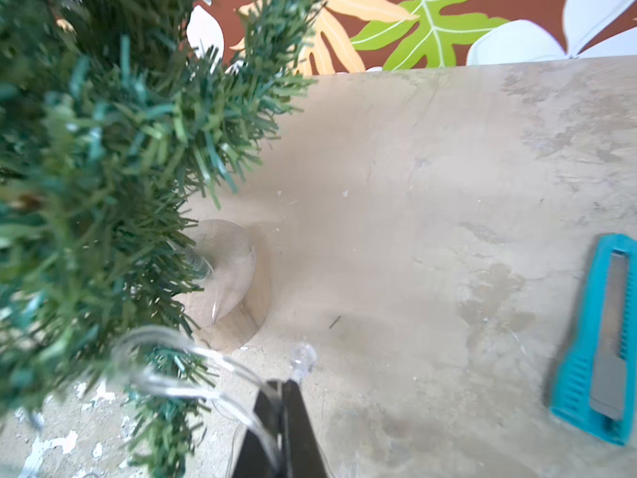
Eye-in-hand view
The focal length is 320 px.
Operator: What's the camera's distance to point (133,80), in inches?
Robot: Somewhere near 3 inches.
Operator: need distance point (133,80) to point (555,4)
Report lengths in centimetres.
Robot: About 50 centimetres.
